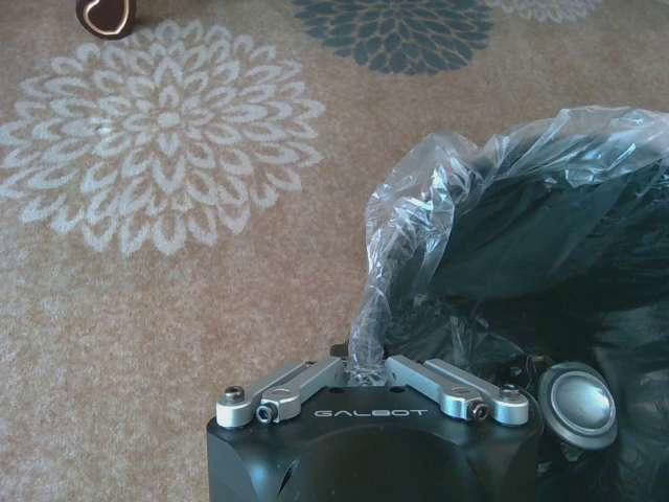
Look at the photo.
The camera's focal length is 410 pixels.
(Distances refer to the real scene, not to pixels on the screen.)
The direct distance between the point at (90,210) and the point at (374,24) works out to 0.570 m.
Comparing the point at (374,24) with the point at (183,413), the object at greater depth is the point at (374,24).
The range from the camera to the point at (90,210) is 0.516 m.
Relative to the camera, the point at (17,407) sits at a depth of 0.409 m.
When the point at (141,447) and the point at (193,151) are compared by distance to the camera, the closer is the point at (141,447).
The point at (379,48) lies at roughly 0.711 m from the camera.
